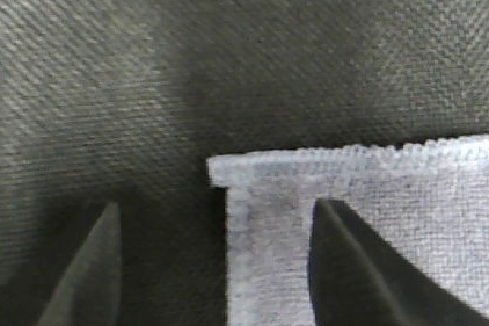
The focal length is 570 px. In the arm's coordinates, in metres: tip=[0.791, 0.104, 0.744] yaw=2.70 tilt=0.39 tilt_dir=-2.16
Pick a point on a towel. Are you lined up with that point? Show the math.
Towel: pixel (482, 210)
Going straight down, the gripper lands at: (208, 230)
Error right in the picture ≈ 0.065 m
Error up in the picture ≈ 0.005 m
Picture right, in the arm's axes = (cos(yaw), sin(yaw)) = (cos(2.70), sin(2.70)) = (-0.904, 0.427)
Picture up, in the arm's axes = (-sin(yaw), cos(yaw)) = (-0.427, -0.904)
Move = error right * picture right + error up * picture up = 0.065 * (-0.904, 0.427) + 0.005 * (-0.427, -0.904) = (-0.061, 0.023) m
New position = tip + move = (0.791, 0.104) + (-0.061, 0.023) = (0.730, 0.127) m
Distance to move = sqrt((-0.061)^2 + 0.023^2) = 0.065 m
Lined up (within 0.02 m)? 0.065 >= 0.02, so no
